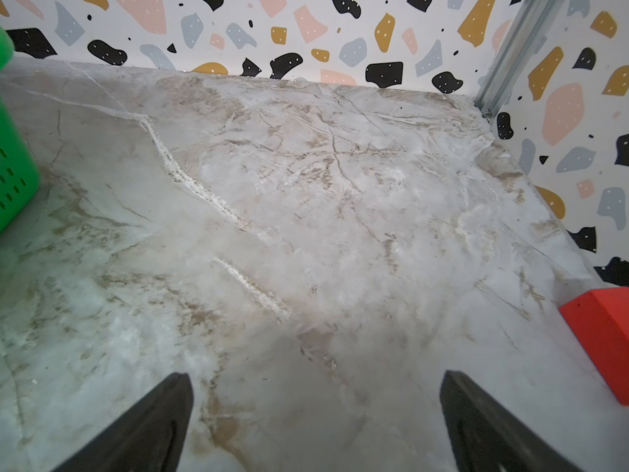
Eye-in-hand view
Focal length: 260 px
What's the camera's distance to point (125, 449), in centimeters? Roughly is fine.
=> It's about 7 cm away.
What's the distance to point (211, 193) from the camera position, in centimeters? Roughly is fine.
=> Approximately 23 cm.
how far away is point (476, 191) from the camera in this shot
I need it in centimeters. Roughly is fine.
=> About 26 cm.
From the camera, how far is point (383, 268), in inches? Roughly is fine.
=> 8 in from the camera.
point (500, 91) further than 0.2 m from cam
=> yes
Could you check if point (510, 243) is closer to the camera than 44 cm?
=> yes
